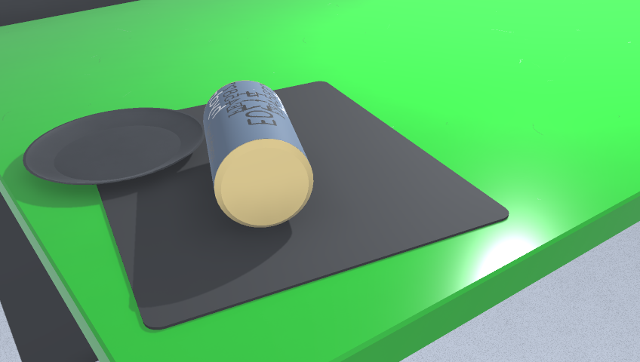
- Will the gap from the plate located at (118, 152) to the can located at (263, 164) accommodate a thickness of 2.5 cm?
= No.
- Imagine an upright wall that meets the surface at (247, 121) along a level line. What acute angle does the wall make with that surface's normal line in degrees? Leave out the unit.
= 8
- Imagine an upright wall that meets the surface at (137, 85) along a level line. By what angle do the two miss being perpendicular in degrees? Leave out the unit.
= 0
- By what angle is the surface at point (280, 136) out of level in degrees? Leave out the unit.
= 26
